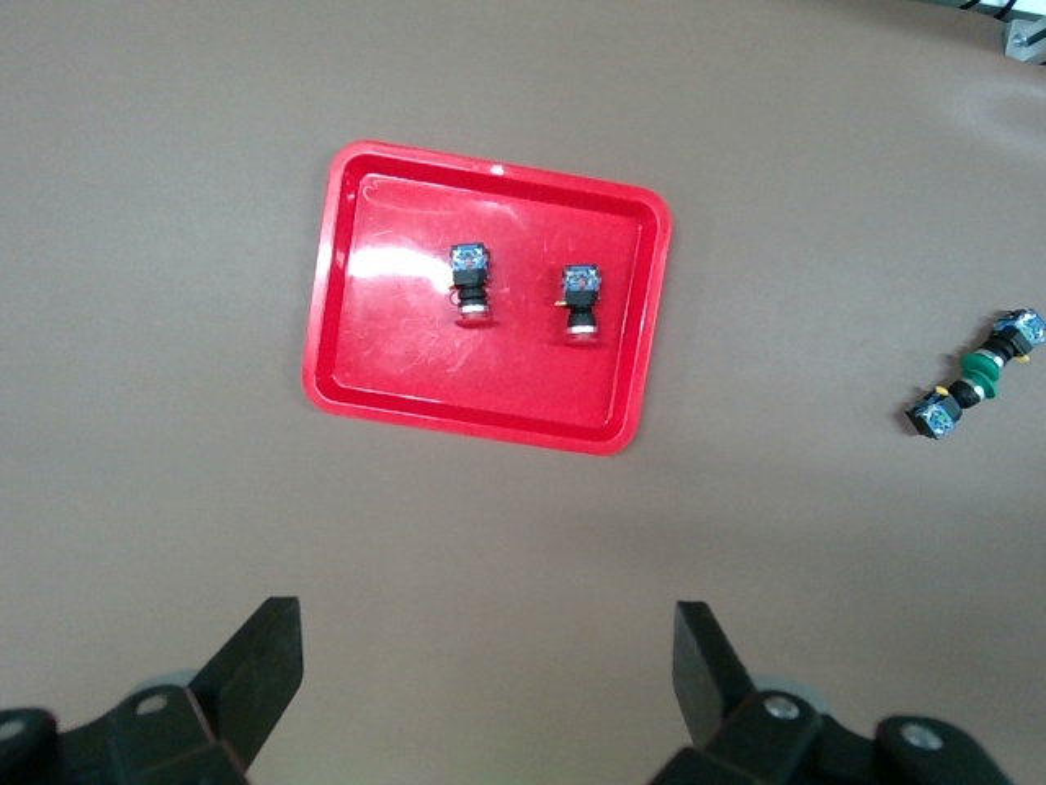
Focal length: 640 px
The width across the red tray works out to 330mm.
